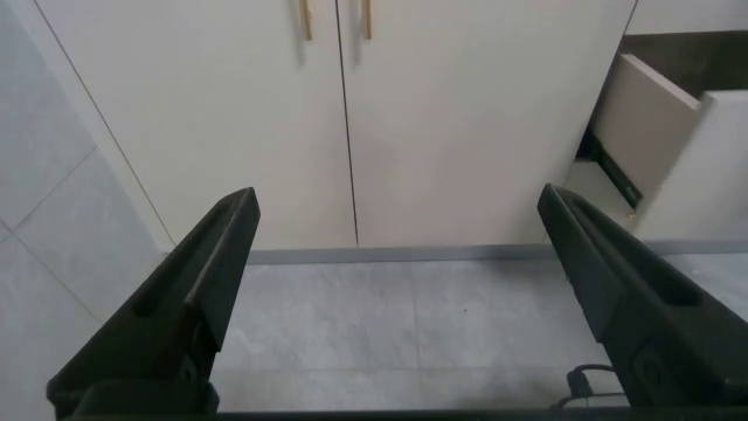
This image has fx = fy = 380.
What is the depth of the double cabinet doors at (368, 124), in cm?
65.0
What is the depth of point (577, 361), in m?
0.79
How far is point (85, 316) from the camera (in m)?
0.60
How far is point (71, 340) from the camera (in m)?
0.56
